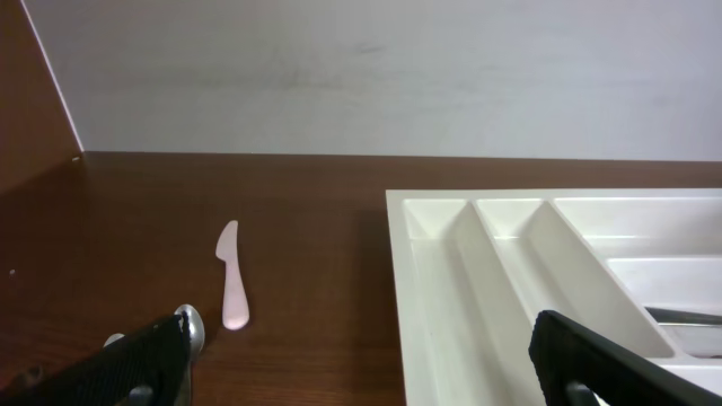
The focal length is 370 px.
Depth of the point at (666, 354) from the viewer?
About 234mm
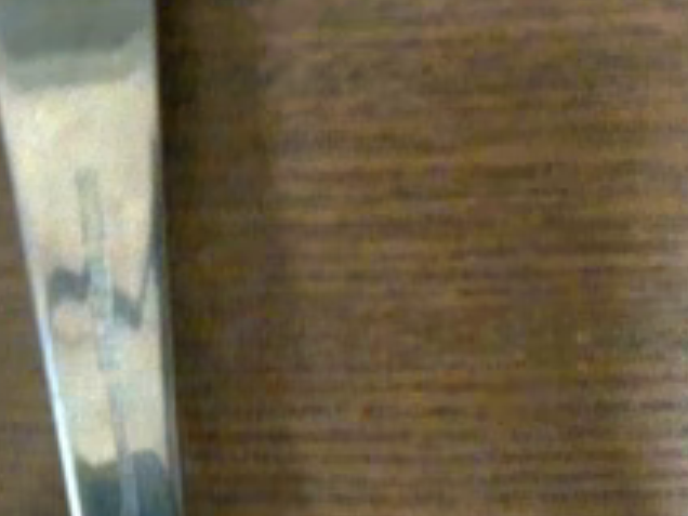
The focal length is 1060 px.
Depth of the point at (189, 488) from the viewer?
About 98mm
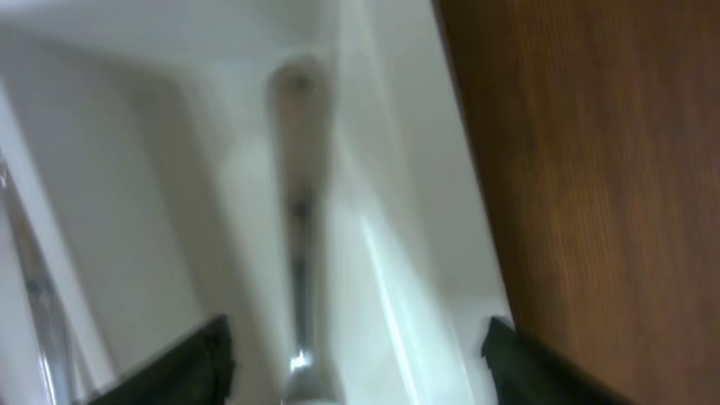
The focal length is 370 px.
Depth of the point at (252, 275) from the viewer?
About 149mm
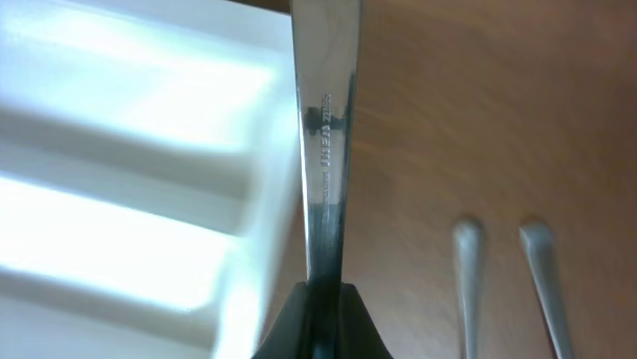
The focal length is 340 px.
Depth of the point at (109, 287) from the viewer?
About 227mm
